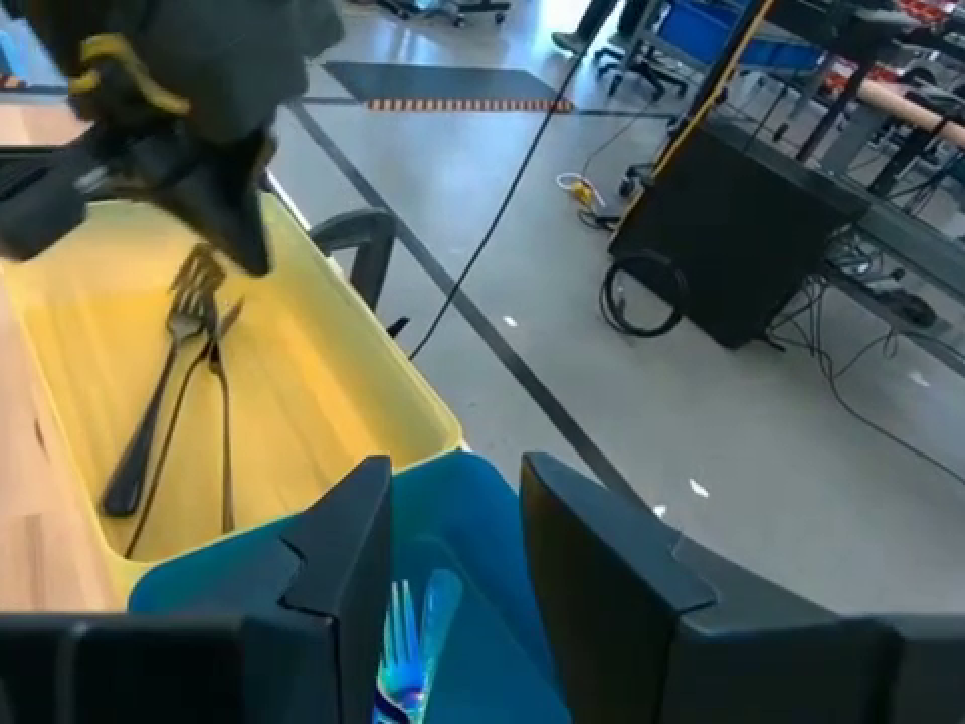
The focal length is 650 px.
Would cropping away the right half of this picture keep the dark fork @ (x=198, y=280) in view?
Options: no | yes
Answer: yes
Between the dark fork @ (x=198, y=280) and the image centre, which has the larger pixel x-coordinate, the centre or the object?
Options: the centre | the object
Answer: the centre
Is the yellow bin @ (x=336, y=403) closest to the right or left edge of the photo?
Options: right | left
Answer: left
